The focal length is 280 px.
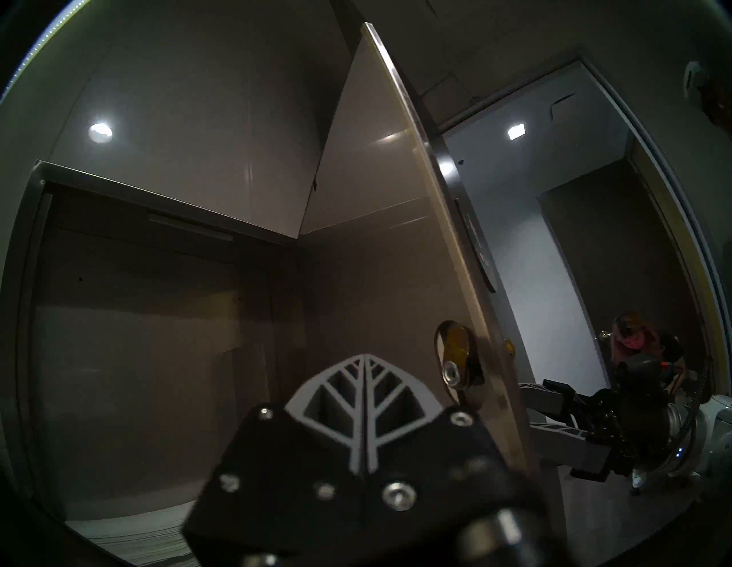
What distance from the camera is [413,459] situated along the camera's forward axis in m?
0.062

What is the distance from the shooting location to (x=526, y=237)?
104.46 inches

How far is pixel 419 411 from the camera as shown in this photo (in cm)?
8.4

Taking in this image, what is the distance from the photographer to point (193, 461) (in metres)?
0.341

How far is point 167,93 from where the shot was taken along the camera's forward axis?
0.387 metres

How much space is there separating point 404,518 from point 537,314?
297.5cm

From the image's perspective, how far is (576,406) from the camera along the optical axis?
0.902 ft

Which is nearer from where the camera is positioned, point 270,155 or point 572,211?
point 270,155

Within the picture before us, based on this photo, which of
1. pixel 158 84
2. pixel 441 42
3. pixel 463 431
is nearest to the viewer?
pixel 463 431

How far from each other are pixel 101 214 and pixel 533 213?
314.7 centimetres

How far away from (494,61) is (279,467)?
1.662m

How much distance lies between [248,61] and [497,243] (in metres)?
2.788

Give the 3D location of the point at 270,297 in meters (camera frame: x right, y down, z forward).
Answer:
(-0.185, 0.025, 0.535)

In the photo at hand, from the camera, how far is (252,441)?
0.070m

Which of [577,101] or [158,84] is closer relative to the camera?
[158,84]

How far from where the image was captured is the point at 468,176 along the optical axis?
2.429 meters

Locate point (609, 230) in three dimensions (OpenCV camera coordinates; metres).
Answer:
(2.212, -0.496, 2.196)
